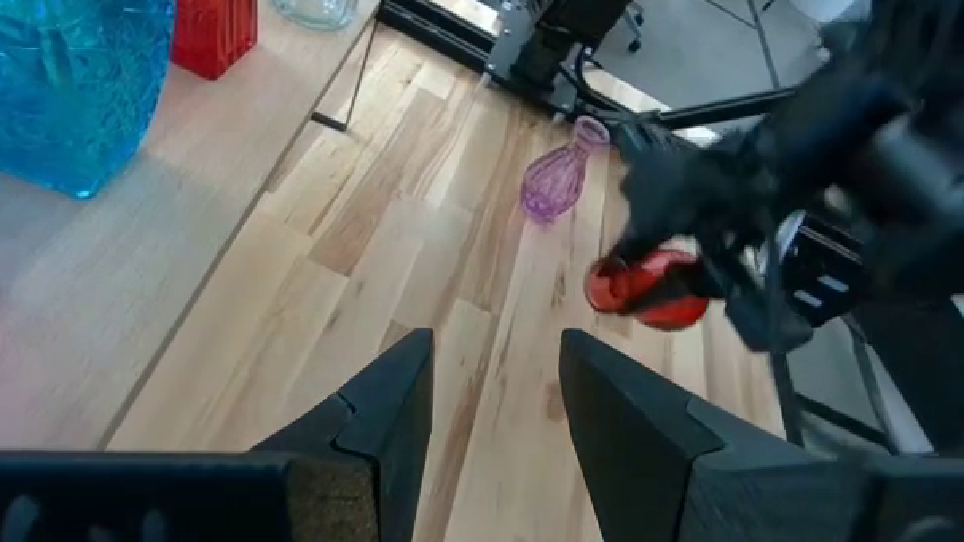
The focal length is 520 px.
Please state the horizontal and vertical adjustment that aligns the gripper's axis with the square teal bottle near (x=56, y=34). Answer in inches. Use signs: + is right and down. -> -5.2, -2.7
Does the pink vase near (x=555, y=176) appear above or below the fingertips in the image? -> above
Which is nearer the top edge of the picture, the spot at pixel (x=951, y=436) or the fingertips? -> the fingertips
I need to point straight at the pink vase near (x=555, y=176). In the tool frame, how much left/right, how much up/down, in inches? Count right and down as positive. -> +3.4, +1.5
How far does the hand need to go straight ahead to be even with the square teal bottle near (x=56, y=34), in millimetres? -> 73
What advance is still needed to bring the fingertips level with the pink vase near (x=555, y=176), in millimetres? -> 419
